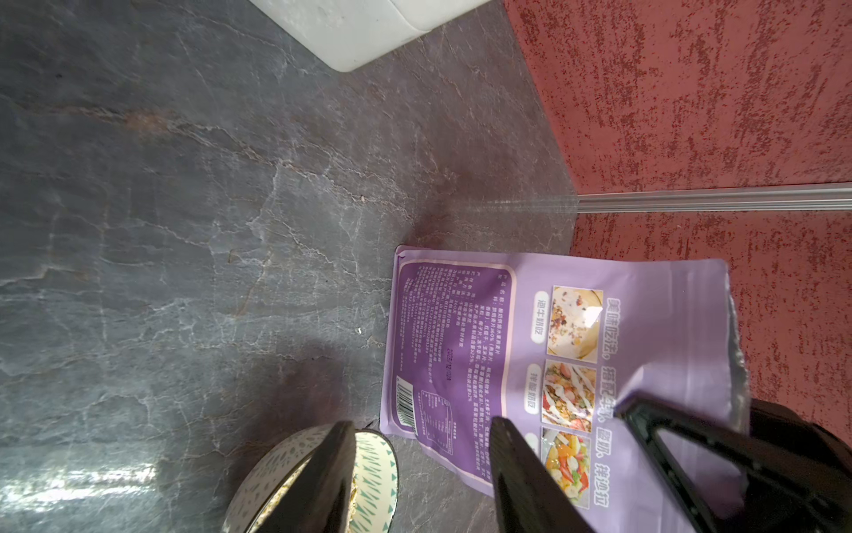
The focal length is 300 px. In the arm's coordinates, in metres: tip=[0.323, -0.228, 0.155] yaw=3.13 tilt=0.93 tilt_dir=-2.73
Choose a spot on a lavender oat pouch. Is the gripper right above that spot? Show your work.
Lavender oat pouch: at (528, 337)
Spot straight below the gripper: (242, 331)
Error right in the picture ≈ 0.126 m
Error up in the picture ≈ -0.010 m
Picture right, in the arm's axes = (cos(yaw), sin(yaw)) = (cos(3.13), sin(3.13)) = (-1.000, 0.012)
Picture up, in the arm's axes = (-sin(yaw), cos(yaw)) = (-0.012, -1.000)
Move = error right × picture right + error up × picture up = 0.126 × (-1.000, 0.012) + (-0.010) × (-0.012, -1.000) = (-0.126, 0.012) m
Target = tip + move = (0.323, -0.228) + (-0.126, 0.012) = (0.197, -0.216) m
Distance to move = √((-0.126)² + 0.012²) = 0.127 m
Lined up (within 0.02 m)? 0.127 ≥ 0.02, so no
